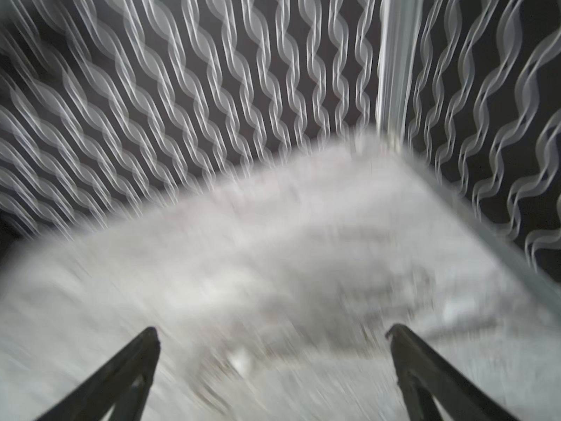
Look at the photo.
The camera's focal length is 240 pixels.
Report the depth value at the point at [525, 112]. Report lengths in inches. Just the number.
8.5

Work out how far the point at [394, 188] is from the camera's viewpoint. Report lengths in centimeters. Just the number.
36.5

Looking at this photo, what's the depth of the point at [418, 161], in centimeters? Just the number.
37.9

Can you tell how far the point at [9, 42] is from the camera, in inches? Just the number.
12.5

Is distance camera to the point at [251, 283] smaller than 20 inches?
yes

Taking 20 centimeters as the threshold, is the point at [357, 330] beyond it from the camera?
yes

